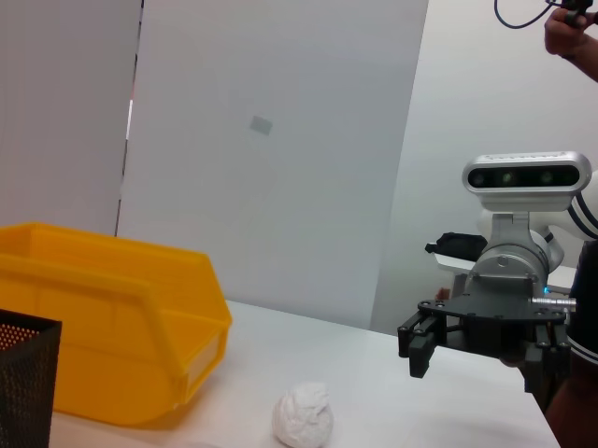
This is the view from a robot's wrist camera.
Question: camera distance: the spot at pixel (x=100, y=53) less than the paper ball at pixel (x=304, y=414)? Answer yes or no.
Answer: no

